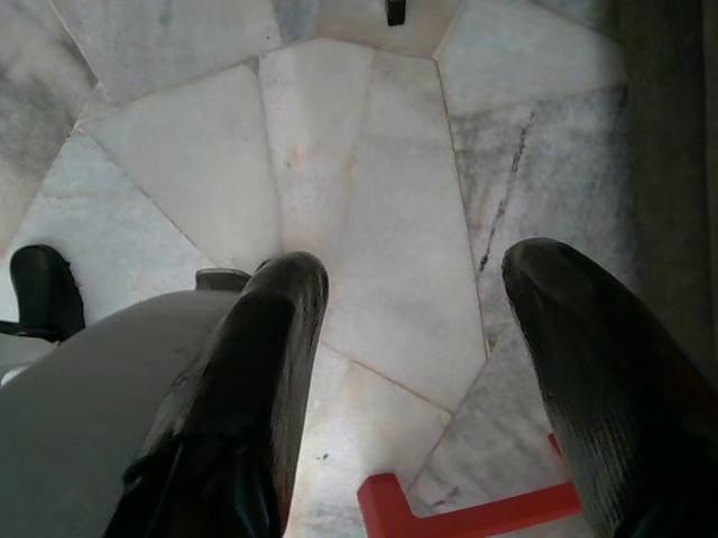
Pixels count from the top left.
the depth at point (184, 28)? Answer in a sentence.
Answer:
I'd say 56.0 cm.
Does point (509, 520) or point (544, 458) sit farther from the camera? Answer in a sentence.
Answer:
The farther one is point (544, 458).
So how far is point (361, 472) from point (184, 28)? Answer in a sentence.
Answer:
The distance is about 63.3 cm.
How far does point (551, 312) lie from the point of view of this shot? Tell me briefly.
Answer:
8.0 cm or so.
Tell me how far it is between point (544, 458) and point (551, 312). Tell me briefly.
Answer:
Straight line: 67.7 cm.
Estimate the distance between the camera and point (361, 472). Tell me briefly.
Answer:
Estimated at 64.0 cm.
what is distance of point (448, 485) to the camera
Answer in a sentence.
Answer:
It's about 65.0 cm away.
